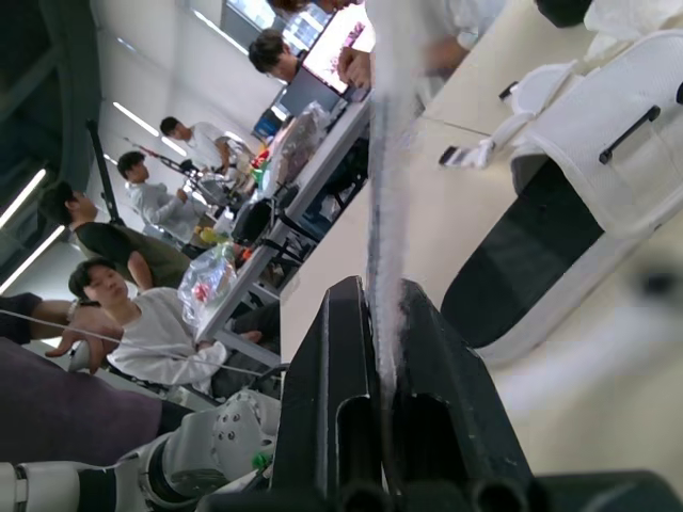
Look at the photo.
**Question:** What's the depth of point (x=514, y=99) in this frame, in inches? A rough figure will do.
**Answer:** 16 inches

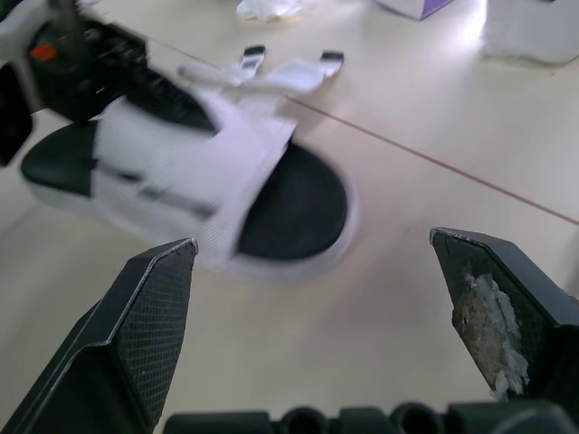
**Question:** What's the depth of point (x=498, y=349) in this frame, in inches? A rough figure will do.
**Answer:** 3 inches

